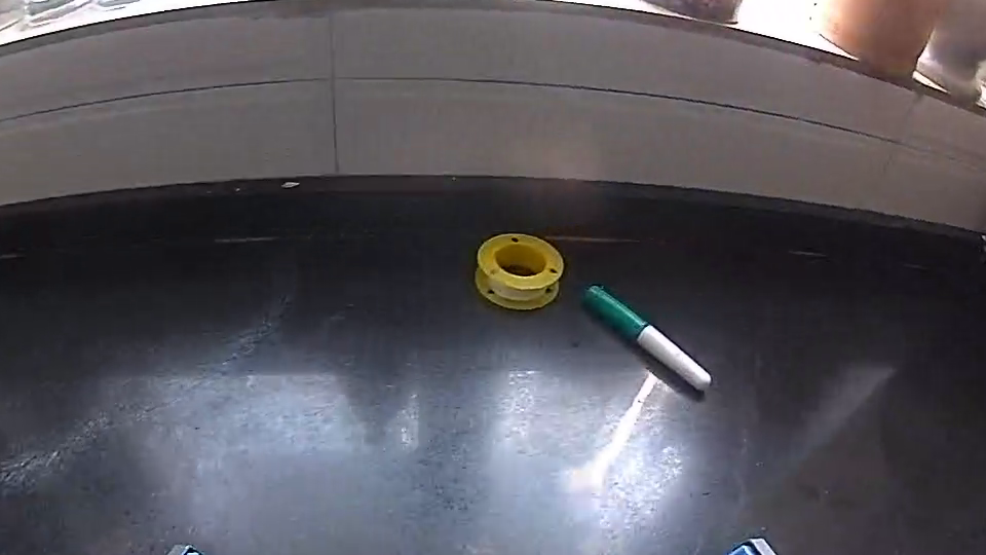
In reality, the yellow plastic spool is 5.7 cm wide.
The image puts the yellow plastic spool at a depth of 42.8 cm.
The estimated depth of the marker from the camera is 40.2 cm.
